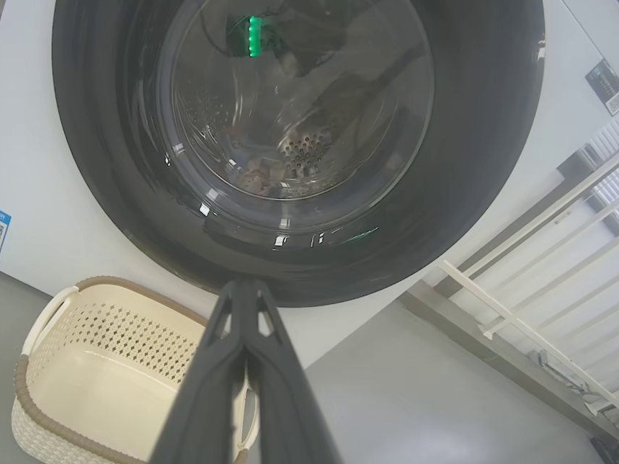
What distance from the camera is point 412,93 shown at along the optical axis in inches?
14.20

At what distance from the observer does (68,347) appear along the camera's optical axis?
45.5 cm

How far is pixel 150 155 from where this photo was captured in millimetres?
367

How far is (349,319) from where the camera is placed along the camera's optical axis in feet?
1.76

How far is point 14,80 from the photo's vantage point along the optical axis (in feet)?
1.04

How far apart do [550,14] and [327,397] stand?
2.407ft

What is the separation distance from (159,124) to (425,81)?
0.914 ft

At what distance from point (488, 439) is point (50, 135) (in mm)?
1369

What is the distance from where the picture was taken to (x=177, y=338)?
51.4cm

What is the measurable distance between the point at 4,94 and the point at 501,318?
1.76 m

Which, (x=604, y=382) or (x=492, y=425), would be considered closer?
(x=492, y=425)

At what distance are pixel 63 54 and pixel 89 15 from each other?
4.6cm

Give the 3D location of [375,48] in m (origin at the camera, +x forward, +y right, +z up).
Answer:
(0.347, 0.064, 0.178)

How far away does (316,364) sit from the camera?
834 mm

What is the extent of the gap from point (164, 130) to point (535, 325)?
67.92 inches

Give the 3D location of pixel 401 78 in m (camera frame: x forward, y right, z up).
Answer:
(0.356, 0.089, 0.151)

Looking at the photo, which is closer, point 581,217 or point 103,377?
point 103,377

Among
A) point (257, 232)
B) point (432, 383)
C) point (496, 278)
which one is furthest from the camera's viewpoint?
point (496, 278)

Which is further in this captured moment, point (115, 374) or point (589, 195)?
point (589, 195)

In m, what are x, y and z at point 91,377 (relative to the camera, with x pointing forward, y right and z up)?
(0.465, -0.314, -0.214)

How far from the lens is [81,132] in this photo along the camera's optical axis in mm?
327

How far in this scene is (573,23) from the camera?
1.153ft

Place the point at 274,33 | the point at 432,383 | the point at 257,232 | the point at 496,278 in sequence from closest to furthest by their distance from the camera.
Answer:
the point at 274,33 → the point at 257,232 → the point at 432,383 → the point at 496,278
